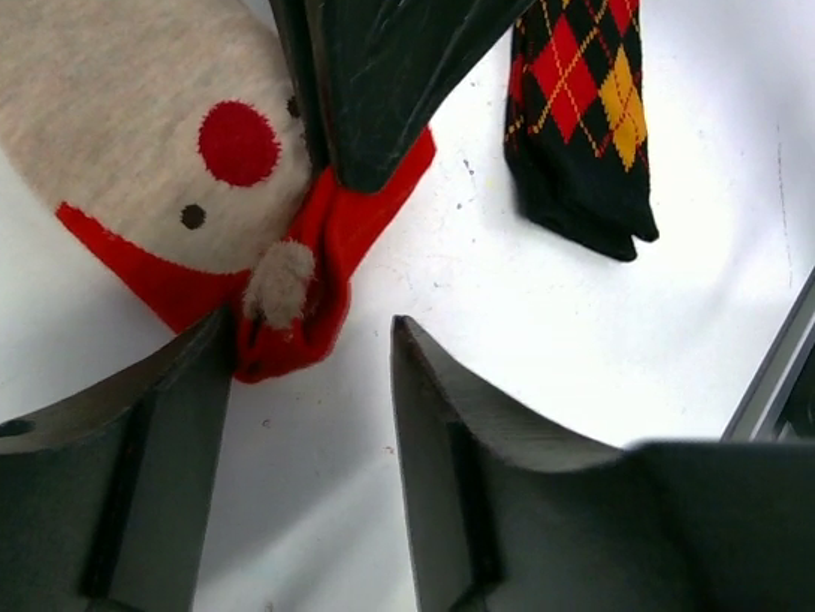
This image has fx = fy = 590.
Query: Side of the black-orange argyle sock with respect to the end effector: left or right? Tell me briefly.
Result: That's right.
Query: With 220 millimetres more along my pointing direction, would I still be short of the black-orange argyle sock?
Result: No
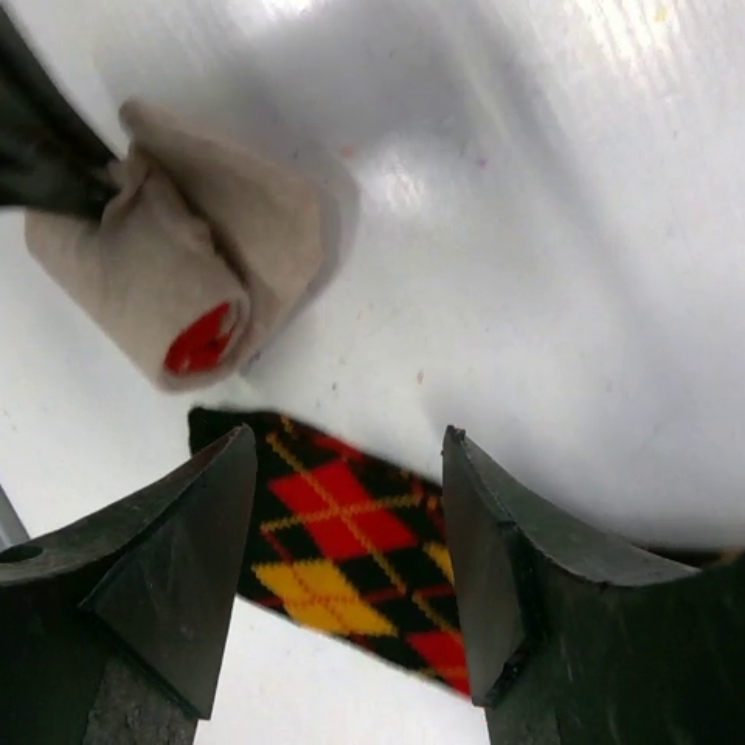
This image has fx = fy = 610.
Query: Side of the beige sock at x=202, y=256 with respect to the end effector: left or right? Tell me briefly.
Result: That's left.
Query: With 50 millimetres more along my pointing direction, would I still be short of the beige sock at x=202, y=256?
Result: Yes
